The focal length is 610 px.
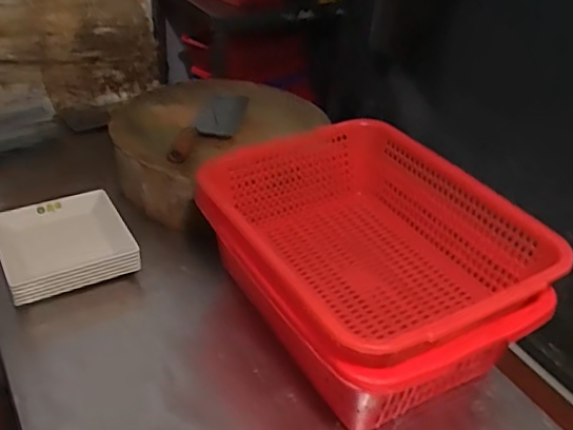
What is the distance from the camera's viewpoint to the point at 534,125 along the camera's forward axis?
202.0 cm

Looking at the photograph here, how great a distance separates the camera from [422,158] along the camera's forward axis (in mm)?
978

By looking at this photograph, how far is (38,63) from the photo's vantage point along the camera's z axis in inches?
48.79

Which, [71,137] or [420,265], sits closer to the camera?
[420,265]

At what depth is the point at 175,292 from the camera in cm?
94.6

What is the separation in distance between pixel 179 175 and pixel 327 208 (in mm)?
249

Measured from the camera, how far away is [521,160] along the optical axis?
6.707 ft

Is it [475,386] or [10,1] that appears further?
[10,1]

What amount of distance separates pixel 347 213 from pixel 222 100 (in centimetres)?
36.3

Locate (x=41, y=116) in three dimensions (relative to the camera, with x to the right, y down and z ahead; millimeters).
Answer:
(-523, -210, 1300)

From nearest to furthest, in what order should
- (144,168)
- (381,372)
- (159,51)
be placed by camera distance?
(381,372) < (144,168) < (159,51)

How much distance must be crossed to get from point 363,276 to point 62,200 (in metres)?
0.49

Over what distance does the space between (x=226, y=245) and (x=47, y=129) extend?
0.61m

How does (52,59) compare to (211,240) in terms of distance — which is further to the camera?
(52,59)

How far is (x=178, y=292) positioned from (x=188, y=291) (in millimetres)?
15

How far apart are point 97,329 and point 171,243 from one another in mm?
225

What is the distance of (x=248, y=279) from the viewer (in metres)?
0.79

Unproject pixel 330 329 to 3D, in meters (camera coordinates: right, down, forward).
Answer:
(0.047, 0.123, 0.654)

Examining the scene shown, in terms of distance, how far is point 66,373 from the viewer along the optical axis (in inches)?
31.66

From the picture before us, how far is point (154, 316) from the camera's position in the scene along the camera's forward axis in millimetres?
905

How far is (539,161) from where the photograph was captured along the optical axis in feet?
6.59

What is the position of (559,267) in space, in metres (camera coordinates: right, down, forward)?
(0.321, 0.061, 0.718)

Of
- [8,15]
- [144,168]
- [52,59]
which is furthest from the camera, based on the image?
[52,59]
